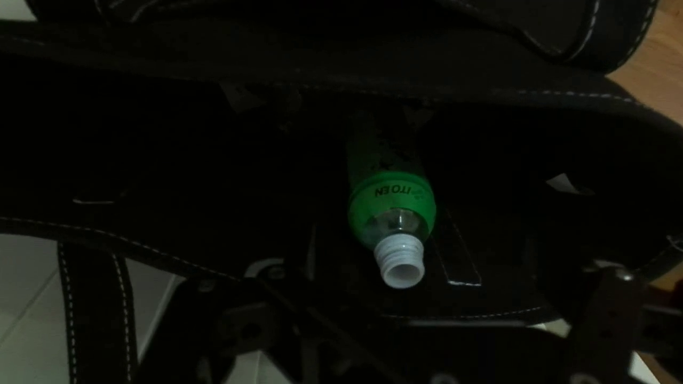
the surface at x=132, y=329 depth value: 20.9 cm
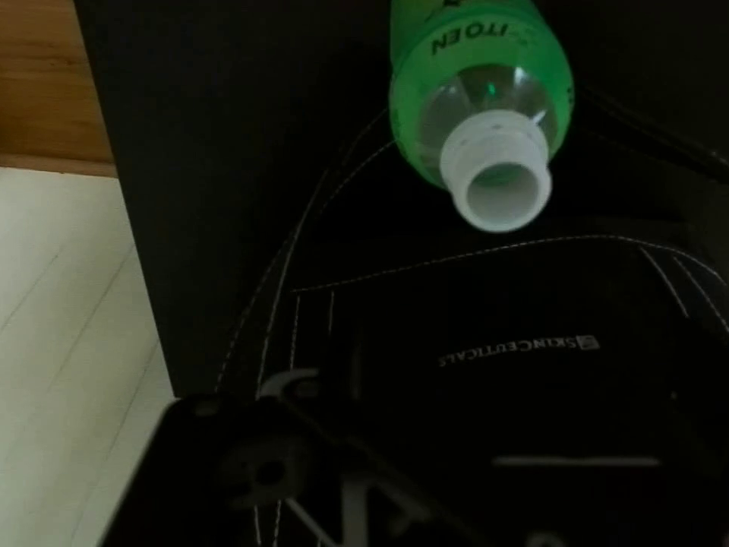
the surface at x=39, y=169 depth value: 89.1 cm
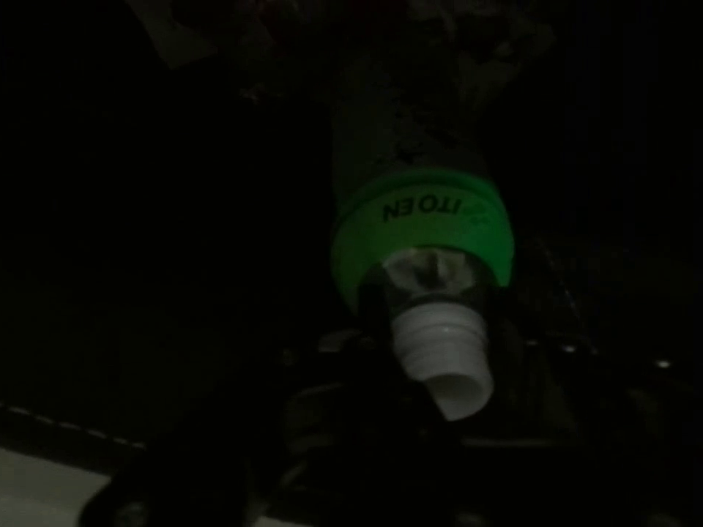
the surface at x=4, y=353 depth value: 11.7 cm
